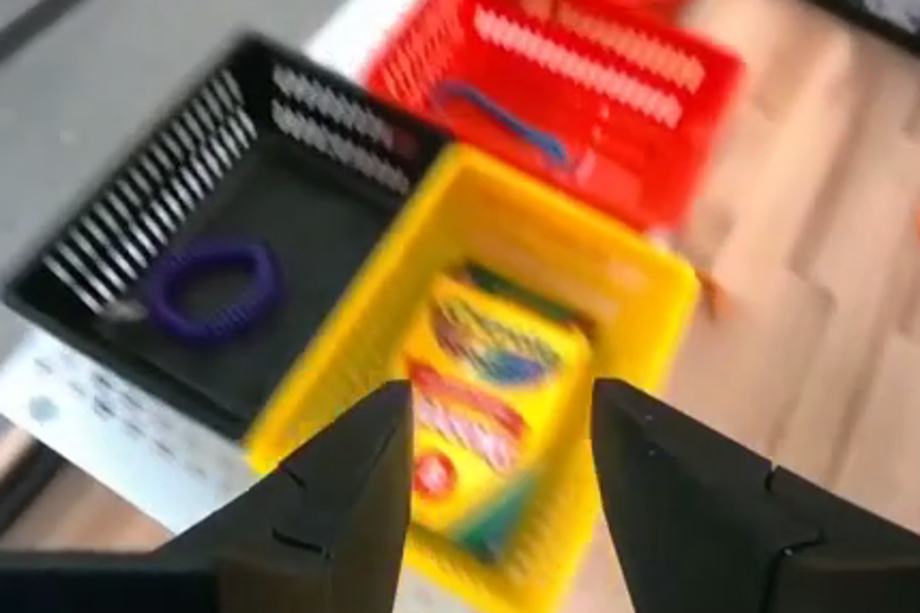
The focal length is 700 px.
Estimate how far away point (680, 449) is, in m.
0.080
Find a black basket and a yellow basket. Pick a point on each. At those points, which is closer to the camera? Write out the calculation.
Black basket: pixel (277, 159), depth ~ 34.0 cm
Yellow basket: pixel (483, 215), depth ~ 30.5 cm
Comparison: 30.5 < 34.0
Closer: yellow basket
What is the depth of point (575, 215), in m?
0.282
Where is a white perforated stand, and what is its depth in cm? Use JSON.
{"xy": [144, 449], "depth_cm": 27.9}
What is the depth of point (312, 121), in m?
0.324
